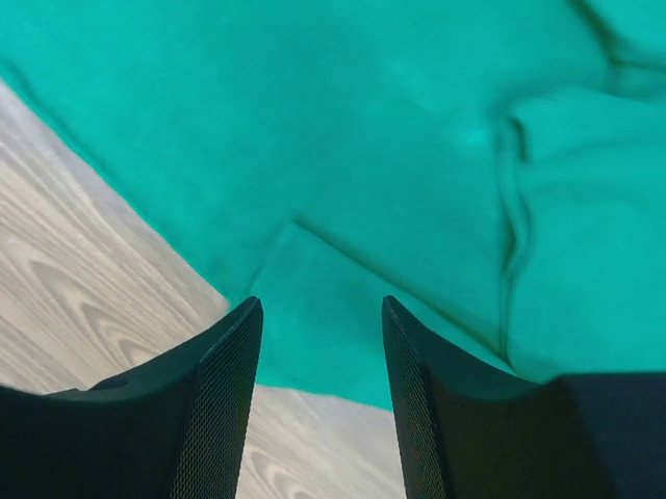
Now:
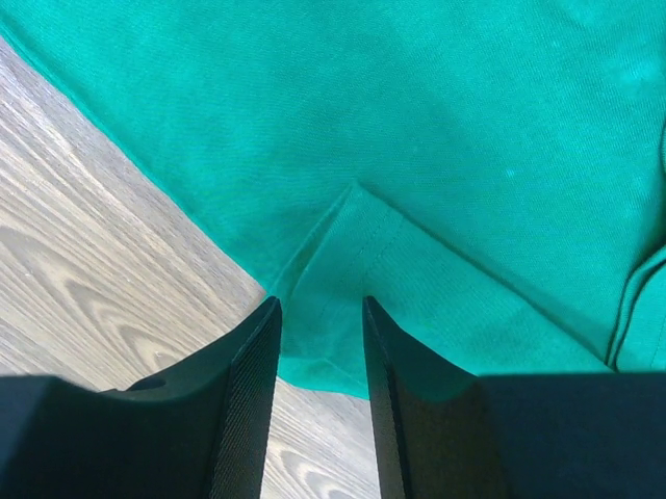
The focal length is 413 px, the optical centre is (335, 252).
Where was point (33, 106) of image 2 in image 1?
[68, 175]
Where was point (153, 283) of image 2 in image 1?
[147, 303]
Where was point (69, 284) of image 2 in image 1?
[83, 306]
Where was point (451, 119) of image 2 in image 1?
[352, 173]
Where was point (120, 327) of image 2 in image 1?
[120, 341]
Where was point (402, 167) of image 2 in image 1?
[323, 208]
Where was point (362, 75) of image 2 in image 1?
[289, 147]
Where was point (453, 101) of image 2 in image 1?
[352, 161]
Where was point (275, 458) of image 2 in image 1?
[246, 460]
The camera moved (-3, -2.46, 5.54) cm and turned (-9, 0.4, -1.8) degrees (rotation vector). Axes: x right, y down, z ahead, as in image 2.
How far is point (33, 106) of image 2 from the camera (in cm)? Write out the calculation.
Match in image 1: (68, 175)
Lens distortion: small
Without the rotation = (68, 175) rotated by (9, -0.4, 1.8) degrees = (55, 96)
Disparity in x = 55 - 33 = 22 px
Pixels from centre = 55 - 335 = -280 px
Depth = (focal length * move right - pixels from centre * move ahead) / disparity = (413 * (-3) - (-280) * 5.54) / 22 = (-1239 - (-1551.2)) / 22 = 312.2 / 22 = 14.2 cm
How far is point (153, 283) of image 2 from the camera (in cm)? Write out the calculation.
Match in image 1: (147, 303)
Lens distortion: small
Without the rotation = (147, 303) rotated by (9, -0.4, 1.8) degrees = (144, 232)
Disparity in y = 232 - 283 = -51 px
Pixels from centre = 232 - 252 = -20 px
Depth = (focal length * move down - pixels from centre * move ahead) / disparity = (413 * (-2.46) - (-20) * 5.54) / (-51) = (-1015.98 - (-110.8)) / (-51) = -905.18 / (-51) = 17.7 cm
